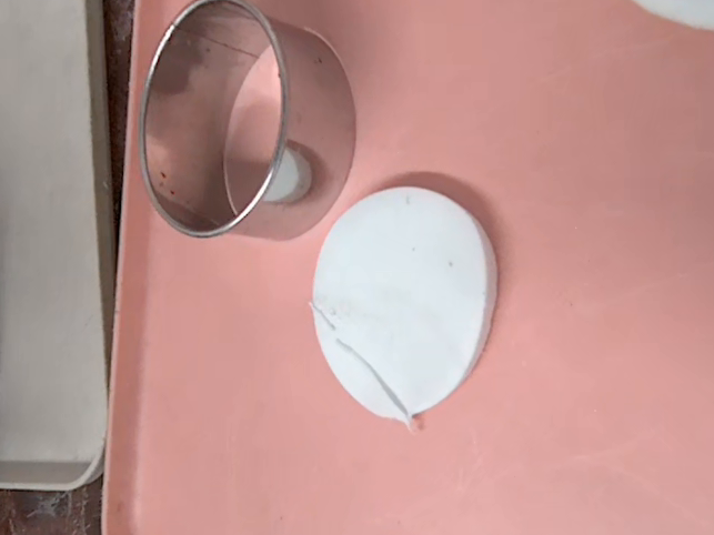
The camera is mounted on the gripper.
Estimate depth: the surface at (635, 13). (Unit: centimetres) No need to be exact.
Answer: About 19 cm.
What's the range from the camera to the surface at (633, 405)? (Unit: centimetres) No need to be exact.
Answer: It's 19 cm away.
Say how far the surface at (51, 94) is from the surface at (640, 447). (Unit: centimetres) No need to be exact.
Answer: I get 30 cm.
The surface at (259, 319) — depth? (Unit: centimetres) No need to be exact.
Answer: Roughly 27 cm.
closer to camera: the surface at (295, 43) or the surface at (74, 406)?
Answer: Pretty sure it's the surface at (295, 43).
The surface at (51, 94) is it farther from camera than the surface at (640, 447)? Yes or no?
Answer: Yes.
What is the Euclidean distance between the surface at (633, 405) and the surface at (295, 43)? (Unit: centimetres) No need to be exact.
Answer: Estimated: 14 cm.
